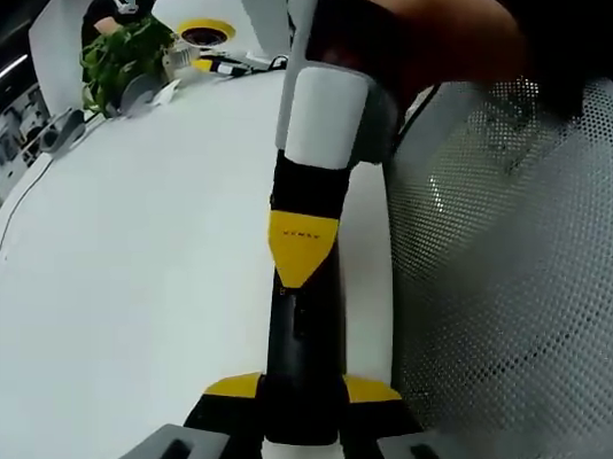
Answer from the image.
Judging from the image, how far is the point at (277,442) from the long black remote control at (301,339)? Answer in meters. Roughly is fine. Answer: 0.06 m
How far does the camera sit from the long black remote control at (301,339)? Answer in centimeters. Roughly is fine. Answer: 12 cm
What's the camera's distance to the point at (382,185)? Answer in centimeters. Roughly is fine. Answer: 21 cm
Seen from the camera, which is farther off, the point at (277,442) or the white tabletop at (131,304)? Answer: the white tabletop at (131,304)
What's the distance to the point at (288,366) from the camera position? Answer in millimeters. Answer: 106 mm
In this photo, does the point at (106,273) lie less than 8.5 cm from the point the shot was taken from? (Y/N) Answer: N
